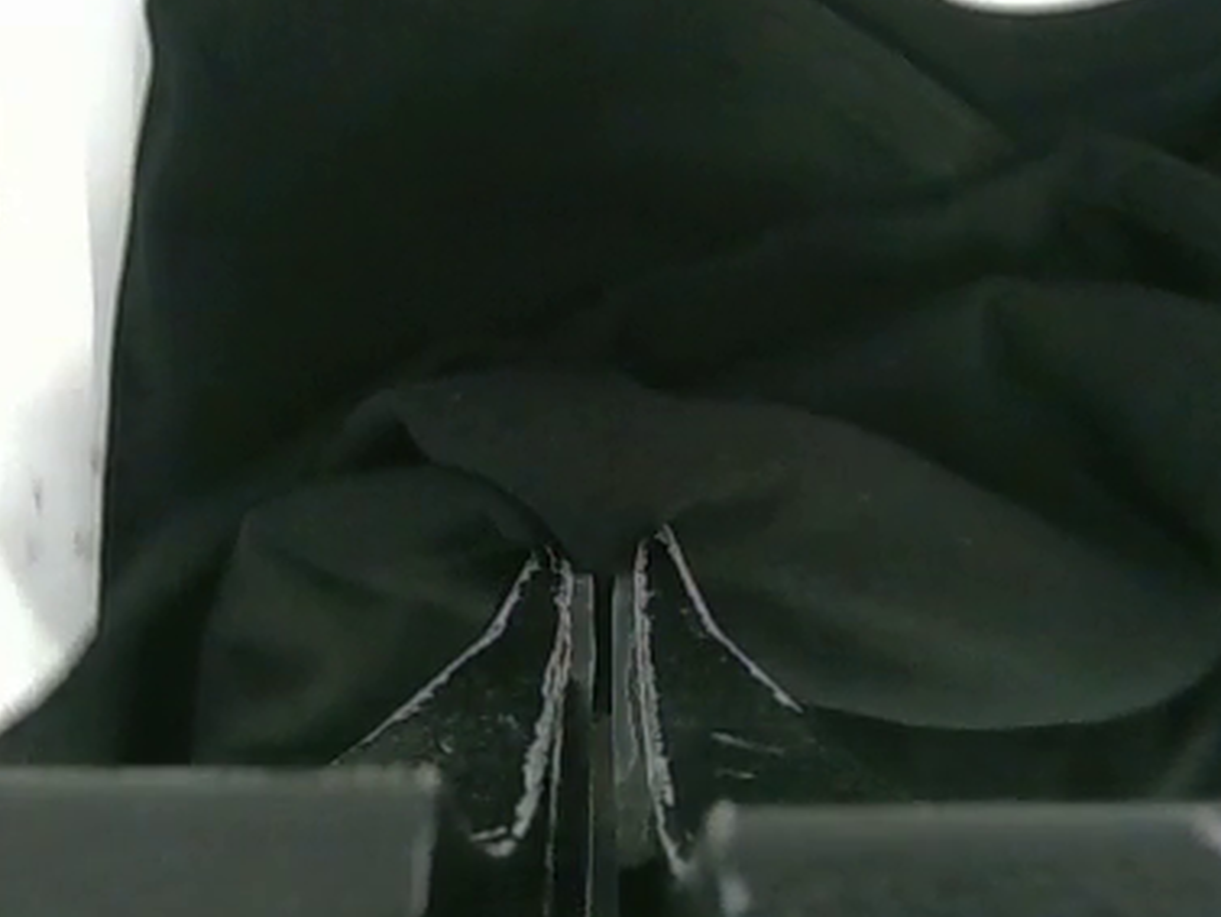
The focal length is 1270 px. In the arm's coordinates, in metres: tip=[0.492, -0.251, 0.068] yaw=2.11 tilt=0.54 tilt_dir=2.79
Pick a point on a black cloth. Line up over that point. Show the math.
Black cloth: at (584, 218)
Where the gripper would land: (551, 475)
Offset right in the picture ≈ 0.017 m
Offset up in the picture ≈ 0.021 m
Picture right, in the arm's axes = (cos(yaw), sin(yaw)) = (cos(2.11), sin(2.11)) = (-0.513, 0.858)
Picture up, in the arm's axes = (-sin(yaw), cos(yaw)) = (-0.858, -0.513)
Move = offset right · picture right + offset up · picture up = 0.017 · (-0.513, 0.858) + 0.021 · (-0.858, -0.513) = (-0.027, 0.004) m
New position = tip + move = (0.492, -0.251) + (-0.027, 0.004) = (0.465, -0.247) m
Distance to move = √((-0.027)² + 0.004²) = 0.027 m
Lined up before moving (within 0.02 m)? 0.027 ≥ 0.02, so no
